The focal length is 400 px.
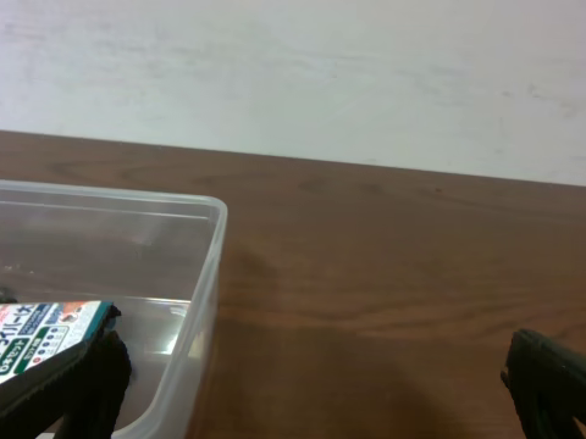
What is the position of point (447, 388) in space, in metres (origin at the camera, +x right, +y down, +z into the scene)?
(0.113, 0.123, 0.282)

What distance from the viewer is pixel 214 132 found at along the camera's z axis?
599 millimetres

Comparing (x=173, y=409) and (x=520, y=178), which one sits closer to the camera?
(x=173, y=409)

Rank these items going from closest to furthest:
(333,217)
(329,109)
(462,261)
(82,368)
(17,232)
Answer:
(82,368), (17,232), (462,261), (333,217), (329,109)

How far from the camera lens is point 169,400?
0.16m

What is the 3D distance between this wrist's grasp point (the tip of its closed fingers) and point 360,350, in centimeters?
23.0

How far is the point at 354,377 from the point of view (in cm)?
28.6

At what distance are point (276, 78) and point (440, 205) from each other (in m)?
0.28

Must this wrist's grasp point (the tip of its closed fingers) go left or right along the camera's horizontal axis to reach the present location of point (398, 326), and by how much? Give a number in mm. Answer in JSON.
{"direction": "right", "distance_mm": 85}

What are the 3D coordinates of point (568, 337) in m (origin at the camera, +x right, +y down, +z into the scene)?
(0.240, 0.103, 0.330)

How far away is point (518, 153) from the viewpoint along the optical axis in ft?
1.90

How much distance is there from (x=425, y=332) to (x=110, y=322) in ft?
0.80

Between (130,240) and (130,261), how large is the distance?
0.075 feet

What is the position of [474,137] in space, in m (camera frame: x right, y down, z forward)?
(0.269, -0.122, 0.571)

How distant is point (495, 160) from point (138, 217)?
1.707ft

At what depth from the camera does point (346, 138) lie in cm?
58.7

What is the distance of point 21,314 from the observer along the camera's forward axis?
0.873ft

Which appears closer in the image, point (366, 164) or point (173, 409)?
point (173, 409)

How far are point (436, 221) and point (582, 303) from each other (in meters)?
0.17

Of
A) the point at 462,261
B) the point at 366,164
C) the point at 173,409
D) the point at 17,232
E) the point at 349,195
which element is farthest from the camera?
the point at 366,164

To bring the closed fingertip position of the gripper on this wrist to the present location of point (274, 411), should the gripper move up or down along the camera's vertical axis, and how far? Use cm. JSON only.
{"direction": "down", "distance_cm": 9.2}

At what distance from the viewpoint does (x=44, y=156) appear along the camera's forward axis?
0.56 meters

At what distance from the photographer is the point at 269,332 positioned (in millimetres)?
320

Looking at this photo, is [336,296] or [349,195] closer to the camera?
[336,296]

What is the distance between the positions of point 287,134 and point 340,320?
1.106ft

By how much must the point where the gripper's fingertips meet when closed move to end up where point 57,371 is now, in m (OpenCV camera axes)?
(-0.047, -0.007, -0.022)

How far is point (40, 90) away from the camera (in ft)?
1.92
